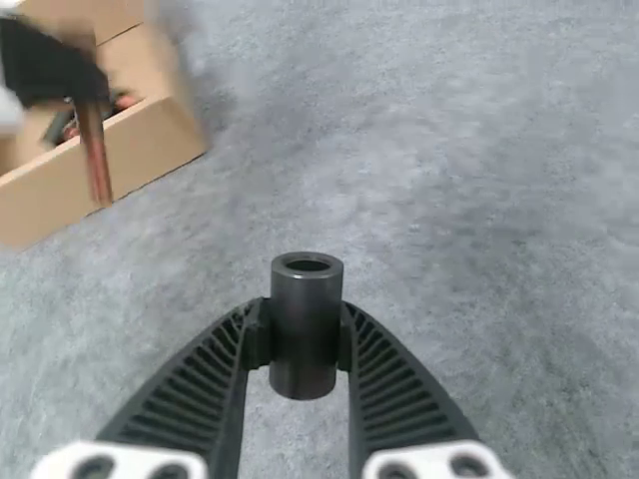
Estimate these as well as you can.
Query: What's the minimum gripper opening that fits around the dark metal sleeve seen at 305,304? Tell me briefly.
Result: Maybe 1.9 centimetres.
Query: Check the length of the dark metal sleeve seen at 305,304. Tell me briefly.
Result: About 4.3 centimetres, I think.
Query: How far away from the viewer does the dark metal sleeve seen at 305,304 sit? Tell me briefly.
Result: The depth is 12.3 centimetres.
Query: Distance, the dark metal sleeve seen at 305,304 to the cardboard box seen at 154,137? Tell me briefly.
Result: They're about 24.9 centimetres apart.
